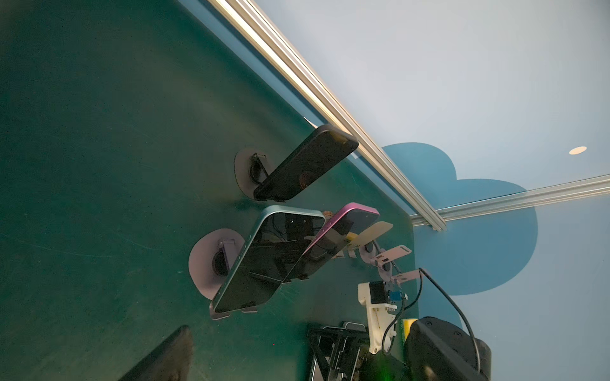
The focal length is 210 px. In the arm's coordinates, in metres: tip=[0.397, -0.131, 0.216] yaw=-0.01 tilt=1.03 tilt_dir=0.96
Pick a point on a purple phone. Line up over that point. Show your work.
Purple phone: at (356, 216)
Spot straight below the gripper: (169, 308)
Error right in the picture: about 0.127 m
Error up in the picture: about 0.086 m
Picture right, in the arm's axes = (cos(yaw), sin(yaw)) = (cos(-0.01), sin(-0.01)) = (1.000, -0.010)
Picture up, in the arm's axes = (-sin(yaw), cos(yaw)) = (0.010, 1.000)
Move = error right * picture right + error up * picture up = 0.127 * (1.000, -0.010) + 0.086 * (0.010, 1.000) = (0.128, 0.085) m
New position = tip + move = (0.397, -0.131) + (0.128, 0.085) = (0.525, -0.046) m
Distance to move = sqrt(0.128^2 + 0.085^2) = 0.154 m
Lined up before moving (within 0.02 m)? 0.154 >= 0.02, so no
